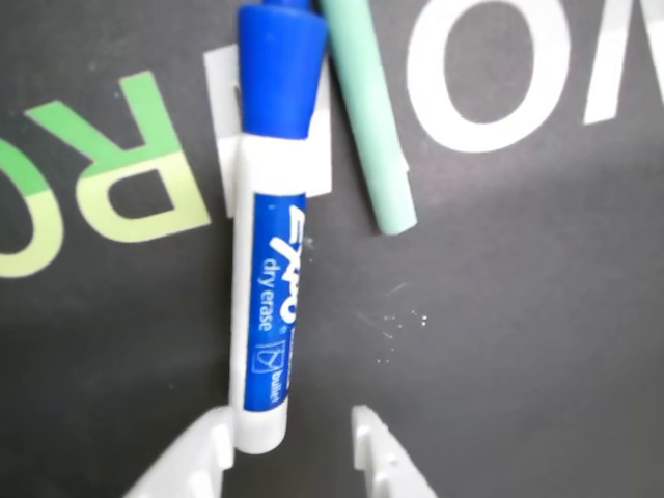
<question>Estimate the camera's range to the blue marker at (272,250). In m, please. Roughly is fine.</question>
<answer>approximately 0.08 m</answer>
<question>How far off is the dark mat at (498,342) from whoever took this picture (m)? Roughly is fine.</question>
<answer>approximately 0.12 m</answer>
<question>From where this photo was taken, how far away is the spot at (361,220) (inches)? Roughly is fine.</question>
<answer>approximately 4 in</answer>
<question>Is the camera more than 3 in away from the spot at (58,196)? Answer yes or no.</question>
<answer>yes</answer>
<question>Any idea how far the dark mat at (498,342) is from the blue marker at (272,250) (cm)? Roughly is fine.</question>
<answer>approximately 8 cm</answer>
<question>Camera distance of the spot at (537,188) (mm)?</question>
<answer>approximately 97 mm</answer>
